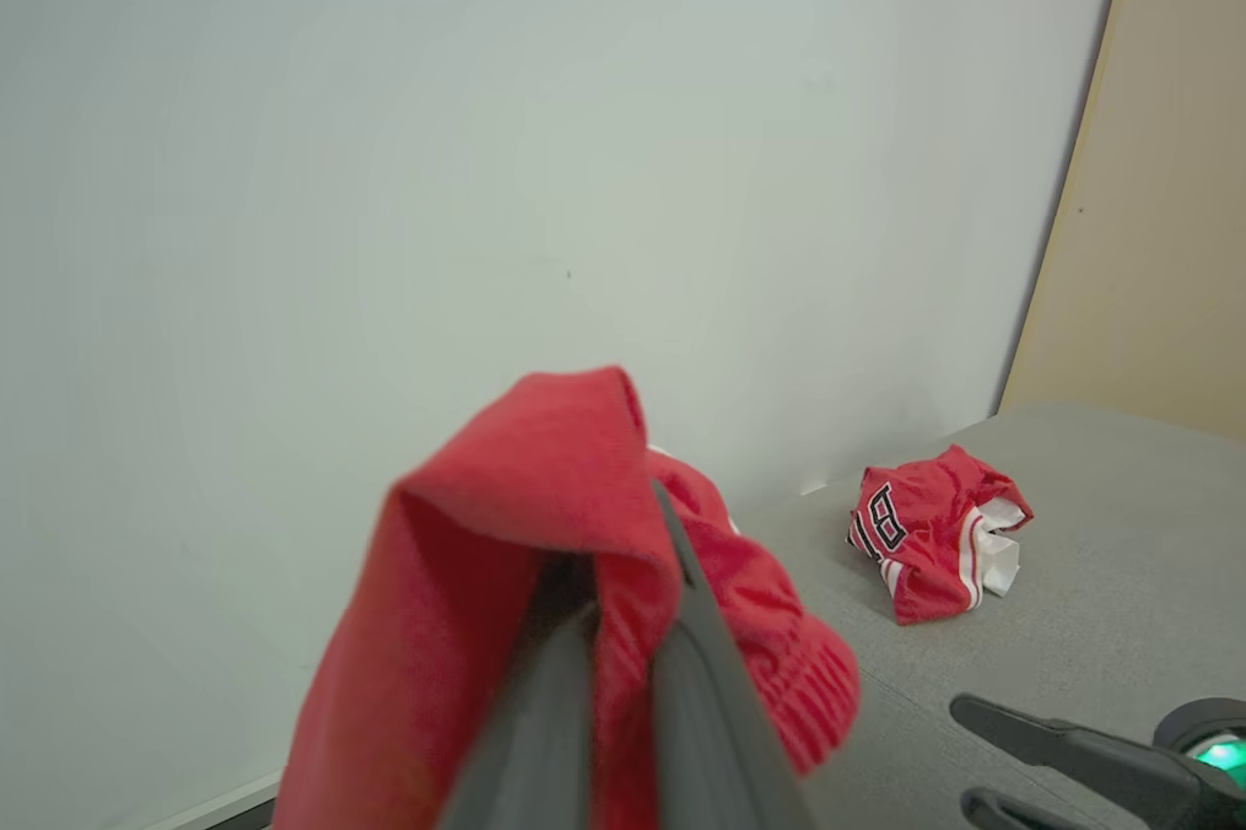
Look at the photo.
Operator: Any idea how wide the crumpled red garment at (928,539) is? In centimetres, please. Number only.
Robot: 15.7
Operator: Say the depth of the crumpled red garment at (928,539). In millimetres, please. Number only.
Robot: 539
